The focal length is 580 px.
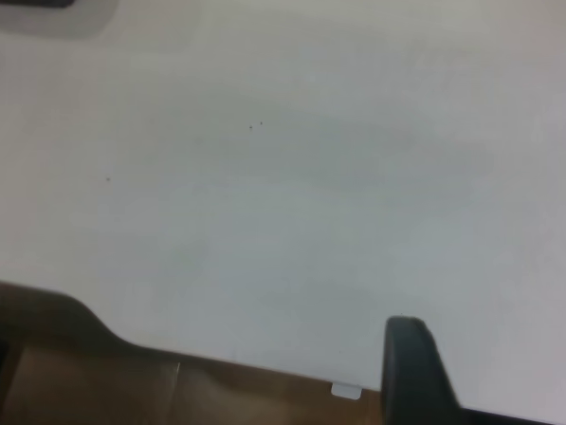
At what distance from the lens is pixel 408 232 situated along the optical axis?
425mm

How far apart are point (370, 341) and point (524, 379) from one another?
10.7cm

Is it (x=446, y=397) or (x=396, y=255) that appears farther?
(x=396, y=255)

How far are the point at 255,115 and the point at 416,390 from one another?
0.369 meters

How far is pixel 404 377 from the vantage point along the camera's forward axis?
0.100m

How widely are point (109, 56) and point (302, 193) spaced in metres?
0.187

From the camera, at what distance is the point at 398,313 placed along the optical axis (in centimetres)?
40.8

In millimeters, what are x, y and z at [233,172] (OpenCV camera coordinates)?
(-37, -30, 431)

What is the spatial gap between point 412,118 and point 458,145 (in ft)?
0.133

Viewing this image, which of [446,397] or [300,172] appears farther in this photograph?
[300,172]

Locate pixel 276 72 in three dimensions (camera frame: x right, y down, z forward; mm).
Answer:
(-5, -111, 457)

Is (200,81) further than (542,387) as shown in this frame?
Yes

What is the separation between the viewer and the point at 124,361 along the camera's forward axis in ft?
1.457

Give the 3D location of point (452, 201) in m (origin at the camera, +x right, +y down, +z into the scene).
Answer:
(0.126, -0.008, 0.433)

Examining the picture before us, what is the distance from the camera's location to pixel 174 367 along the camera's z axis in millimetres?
419

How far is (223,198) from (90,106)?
12.5 centimetres

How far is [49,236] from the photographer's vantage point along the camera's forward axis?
16.14 inches

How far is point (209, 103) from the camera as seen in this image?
44.6cm

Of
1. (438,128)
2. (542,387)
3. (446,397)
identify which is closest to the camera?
(446,397)

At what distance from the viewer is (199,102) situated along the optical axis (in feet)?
1.462

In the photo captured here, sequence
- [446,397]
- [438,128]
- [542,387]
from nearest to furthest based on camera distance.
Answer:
[446,397], [542,387], [438,128]

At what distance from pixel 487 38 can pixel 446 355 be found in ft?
0.841

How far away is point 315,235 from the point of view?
0.420 meters
